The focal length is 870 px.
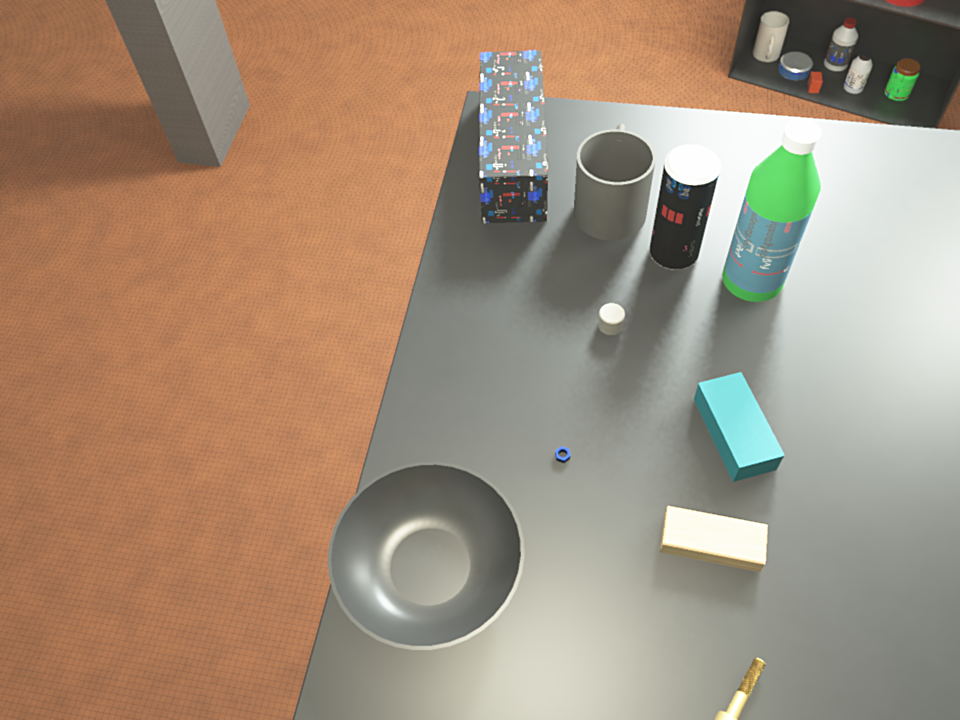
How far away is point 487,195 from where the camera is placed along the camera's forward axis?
94.2 cm

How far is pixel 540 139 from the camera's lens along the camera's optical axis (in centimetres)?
94.6

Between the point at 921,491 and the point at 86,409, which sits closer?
the point at 921,491

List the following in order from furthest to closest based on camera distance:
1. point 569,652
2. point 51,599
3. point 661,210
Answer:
1. point 51,599
2. point 661,210
3. point 569,652

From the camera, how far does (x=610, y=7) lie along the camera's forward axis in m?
2.608

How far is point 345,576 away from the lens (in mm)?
732

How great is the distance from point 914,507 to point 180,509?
1411 mm

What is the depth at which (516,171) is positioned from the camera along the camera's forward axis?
36.25 inches

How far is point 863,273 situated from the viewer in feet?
3.007

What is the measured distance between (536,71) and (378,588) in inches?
23.99

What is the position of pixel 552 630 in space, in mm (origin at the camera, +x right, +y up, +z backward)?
(60, -225, -726)

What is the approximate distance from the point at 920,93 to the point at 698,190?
1.873m

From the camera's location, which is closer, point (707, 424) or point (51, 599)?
point (707, 424)

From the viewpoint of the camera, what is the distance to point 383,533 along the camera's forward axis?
771 mm

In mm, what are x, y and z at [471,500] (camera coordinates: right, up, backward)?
(-8, -124, -772)

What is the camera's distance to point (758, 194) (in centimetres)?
79.6

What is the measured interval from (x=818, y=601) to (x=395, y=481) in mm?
372
